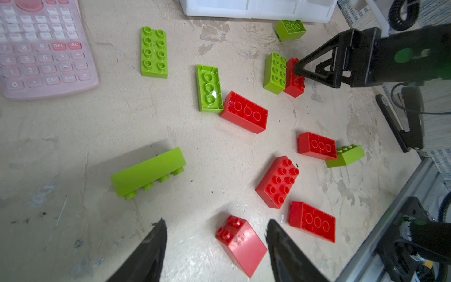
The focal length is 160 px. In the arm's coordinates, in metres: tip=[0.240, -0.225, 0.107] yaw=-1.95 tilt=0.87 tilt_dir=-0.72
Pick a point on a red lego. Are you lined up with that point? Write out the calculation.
Red lego: pixel (242, 112)
Going straight down, the gripper lands at: (184, 212)
Error right in the picture ≈ 0.069 m
Error up in the picture ≈ 0.119 m
Picture right, in the arm's axes = (cos(yaw), sin(yaw)) = (cos(-1.95), sin(-1.95)) = (-0.370, -0.929)
Picture up, in the arm's axes = (-sin(yaw), cos(yaw)) = (0.929, -0.370)
Move = error right × picture right + error up × picture up = 0.069 × (-0.370, -0.929) + 0.119 × (0.929, -0.370) = (0.085, -0.108) m
Goal = tip + move = (0.240, -0.225) + (0.085, -0.108) = (0.325, -0.333) m
Length of the move = √(0.085² + (-0.108)²) = 0.137 m
Lined up (within 0.02 m)? 0.137 ≥ 0.02, so no
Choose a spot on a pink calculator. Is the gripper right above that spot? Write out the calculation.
Pink calculator: pixel (47, 67)
Going straight down, the gripper lands at: (184, 212)
Error right in the picture ≈ -0.145 m
Error up in the picture ≈ 0.129 m
Picture right, in the arm's axes = (cos(yaw), sin(yaw)) = (cos(-1.95), sin(-1.95)) = (-0.370, -0.929)
Picture up, in the arm's axes = (-sin(yaw), cos(yaw)) = (0.929, -0.370)
Move = error right × picture right + error up × picture up = -0.145 × (-0.370, -0.929) + 0.129 × (0.929, -0.370) = (0.173, 0.087) m
Goal = tip + move = (0.240, -0.225) + (0.173, 0.087) = (0.413, -0.138) m
Length of the move = √(0.173² + 0.087²) = 0.194 m
Lined up (within 0.02 m)? 0.194 ≥ 0.02, so no
